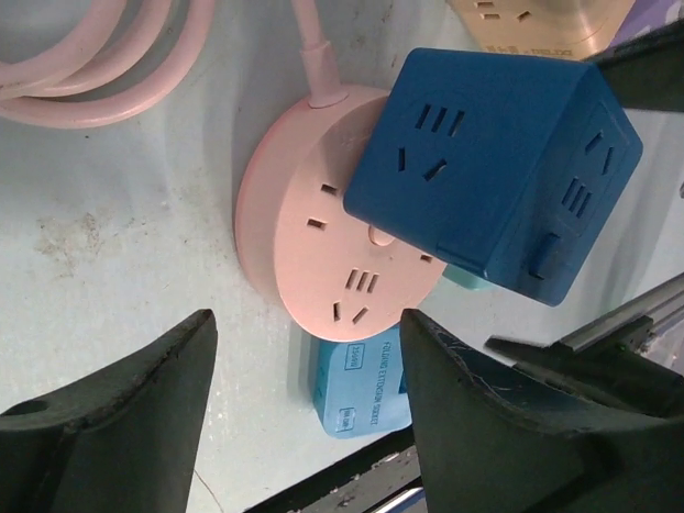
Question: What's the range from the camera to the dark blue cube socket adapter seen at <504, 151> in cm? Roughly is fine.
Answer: 12 cm

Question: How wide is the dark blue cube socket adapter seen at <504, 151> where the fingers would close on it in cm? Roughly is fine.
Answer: 8 cm

